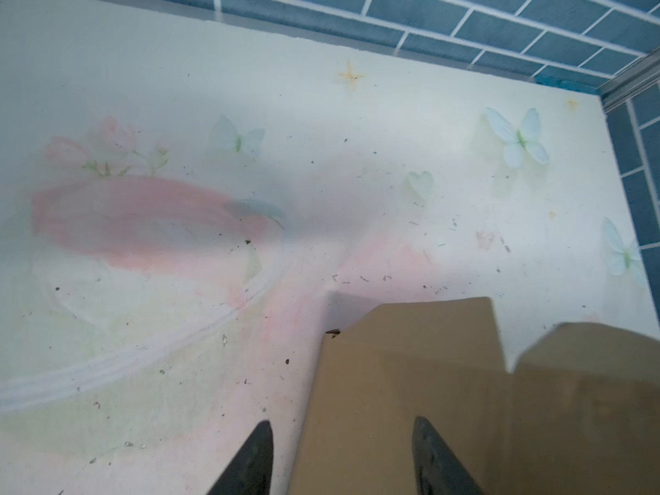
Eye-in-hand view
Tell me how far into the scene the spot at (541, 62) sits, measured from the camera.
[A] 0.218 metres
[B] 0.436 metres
B
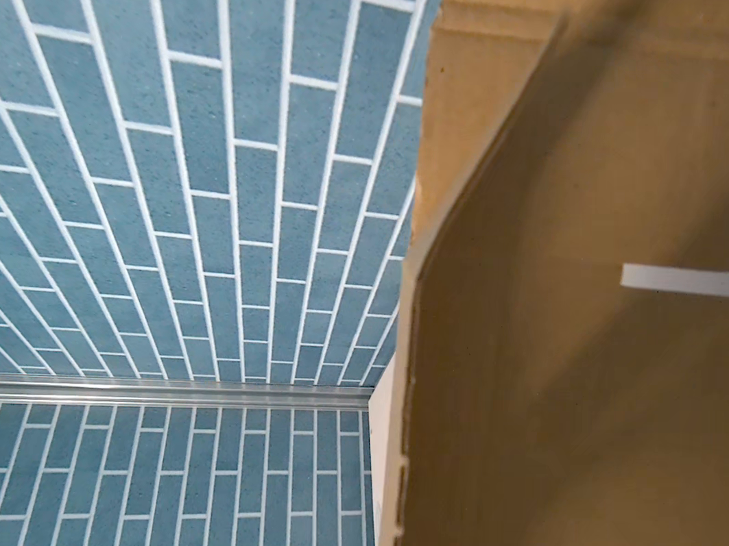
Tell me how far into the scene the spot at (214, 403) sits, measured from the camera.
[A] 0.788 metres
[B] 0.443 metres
A
